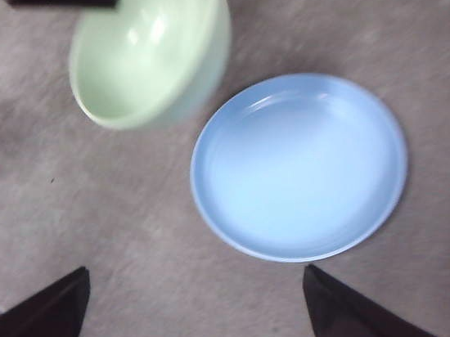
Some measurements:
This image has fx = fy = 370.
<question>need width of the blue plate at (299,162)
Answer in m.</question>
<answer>0.202 m</answer>
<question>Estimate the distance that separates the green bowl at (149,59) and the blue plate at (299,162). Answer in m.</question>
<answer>0.182 m</answer>
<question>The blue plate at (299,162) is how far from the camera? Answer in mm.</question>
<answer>384 mm</answer>
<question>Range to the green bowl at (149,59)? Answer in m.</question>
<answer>0.339 m</answer>
